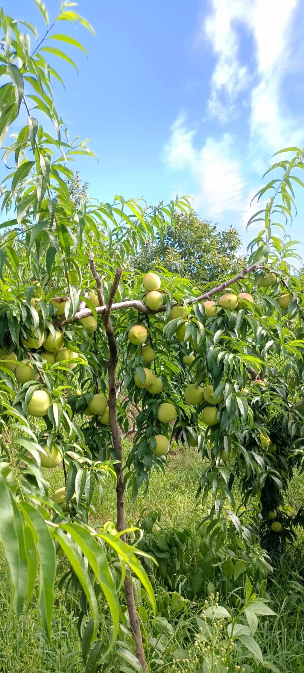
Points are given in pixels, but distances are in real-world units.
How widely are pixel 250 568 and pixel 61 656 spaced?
867 millimetres

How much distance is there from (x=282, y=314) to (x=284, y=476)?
1114 mm

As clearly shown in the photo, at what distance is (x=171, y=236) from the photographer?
7367mm

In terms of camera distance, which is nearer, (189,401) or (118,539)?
(118,539)

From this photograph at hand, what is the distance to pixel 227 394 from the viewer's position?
1322 mm

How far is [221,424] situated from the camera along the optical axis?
1.36 metres

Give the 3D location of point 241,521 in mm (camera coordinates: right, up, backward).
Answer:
(523, -1082, -2557)

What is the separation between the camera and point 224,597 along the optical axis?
7.11 feet

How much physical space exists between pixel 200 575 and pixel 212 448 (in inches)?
34.2

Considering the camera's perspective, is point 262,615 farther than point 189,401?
Yes

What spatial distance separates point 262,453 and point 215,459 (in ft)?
2.45

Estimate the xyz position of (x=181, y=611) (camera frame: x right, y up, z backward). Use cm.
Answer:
(14, -132, -209)

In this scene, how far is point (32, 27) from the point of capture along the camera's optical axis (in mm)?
727

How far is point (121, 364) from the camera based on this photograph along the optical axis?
1.91m

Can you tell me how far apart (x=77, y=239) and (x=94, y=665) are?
3.88ft

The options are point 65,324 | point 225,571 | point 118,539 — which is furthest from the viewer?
point 225,571

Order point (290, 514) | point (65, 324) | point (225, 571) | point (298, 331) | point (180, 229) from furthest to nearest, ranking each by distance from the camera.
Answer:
1. point (180, 229)
2. point (290, 514)
3. point (225, 571)
4. point (298, 331)
5. point (65, 324)

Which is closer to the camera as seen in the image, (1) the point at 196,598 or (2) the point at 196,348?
(2) the point at 196,348

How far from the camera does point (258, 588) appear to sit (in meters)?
1.98

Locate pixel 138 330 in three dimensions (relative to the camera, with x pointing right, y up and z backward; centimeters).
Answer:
(-5, 2, -145)

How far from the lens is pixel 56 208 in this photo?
3.67ft

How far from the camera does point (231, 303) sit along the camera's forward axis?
1.39 metres

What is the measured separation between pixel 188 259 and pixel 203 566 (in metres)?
5.66
